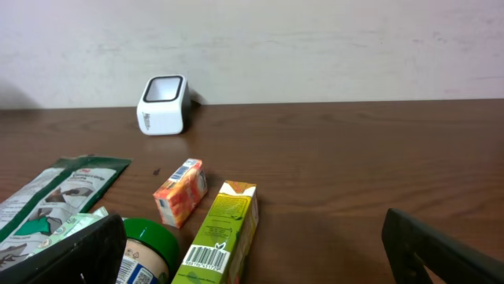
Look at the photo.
Is the green packet seen at column 71, row 185 positioned less than 500 millimeters from the arm's fingertips?
Answer: Yes.
How far must the end effector travel sideways and vertically to aim directly at the small yellow-green carton seen at column 217, row 252 in mm? Roughly is fine.
Answer: Slide 27 millimeters left and 100 millimeters down.
Tool tip moves 100 millimeters along its heading. Still short of the small yellow-green carton seen at column 217, row 252 afterwards?
Answer: No.
